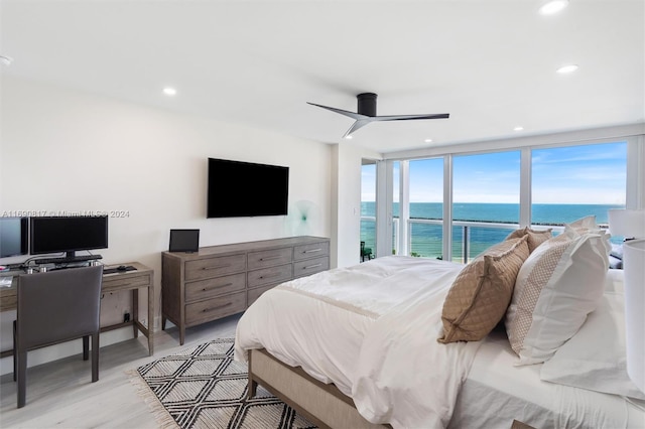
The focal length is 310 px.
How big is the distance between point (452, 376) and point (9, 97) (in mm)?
3635

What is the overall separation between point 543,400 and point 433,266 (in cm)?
166

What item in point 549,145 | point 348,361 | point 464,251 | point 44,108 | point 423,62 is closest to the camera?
point 348,361

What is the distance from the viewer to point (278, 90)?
106 inches

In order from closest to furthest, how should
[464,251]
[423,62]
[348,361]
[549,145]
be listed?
1. [348,361]
2. [423,62]
3. [549,145]
4. [464,251]

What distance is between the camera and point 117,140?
3008 mm

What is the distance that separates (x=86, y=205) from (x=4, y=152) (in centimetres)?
67

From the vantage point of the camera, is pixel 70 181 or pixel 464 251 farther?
pixel 464 251

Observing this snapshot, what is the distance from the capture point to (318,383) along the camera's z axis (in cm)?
168

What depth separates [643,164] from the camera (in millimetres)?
3695

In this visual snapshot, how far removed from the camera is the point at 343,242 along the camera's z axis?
208 inches

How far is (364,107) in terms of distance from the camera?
2732mm

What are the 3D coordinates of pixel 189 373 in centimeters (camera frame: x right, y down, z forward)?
(-108, 130, 250)

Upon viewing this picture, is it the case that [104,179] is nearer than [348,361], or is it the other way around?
[348,361]

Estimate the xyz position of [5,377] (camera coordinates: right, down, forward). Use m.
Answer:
(-2.51, 1.29, 2.42)

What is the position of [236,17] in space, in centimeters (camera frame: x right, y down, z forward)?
(-47, -107, 166)

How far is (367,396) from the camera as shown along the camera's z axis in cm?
139

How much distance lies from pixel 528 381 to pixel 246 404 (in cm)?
175

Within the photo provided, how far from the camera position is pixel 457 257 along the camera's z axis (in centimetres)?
536

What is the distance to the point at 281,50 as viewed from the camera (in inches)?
78.9

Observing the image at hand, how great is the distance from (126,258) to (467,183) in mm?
5065

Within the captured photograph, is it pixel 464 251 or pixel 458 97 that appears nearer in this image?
pixel 458 97

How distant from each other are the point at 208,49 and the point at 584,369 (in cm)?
252
